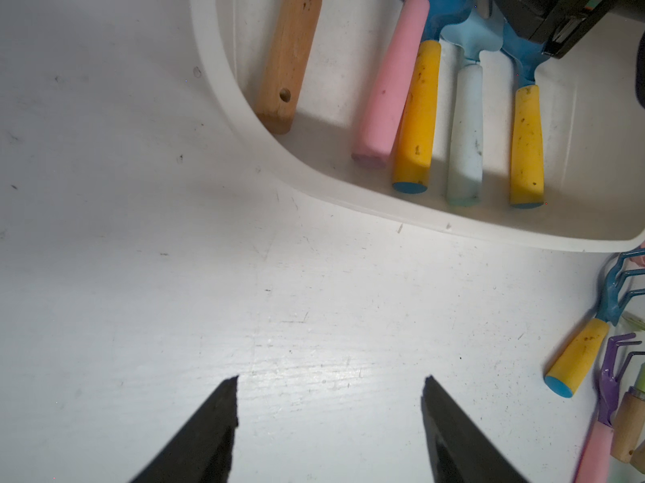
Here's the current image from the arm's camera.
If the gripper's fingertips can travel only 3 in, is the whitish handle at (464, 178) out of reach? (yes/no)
Yes.
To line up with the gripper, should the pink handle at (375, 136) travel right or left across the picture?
left
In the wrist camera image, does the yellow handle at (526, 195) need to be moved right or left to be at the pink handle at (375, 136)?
left
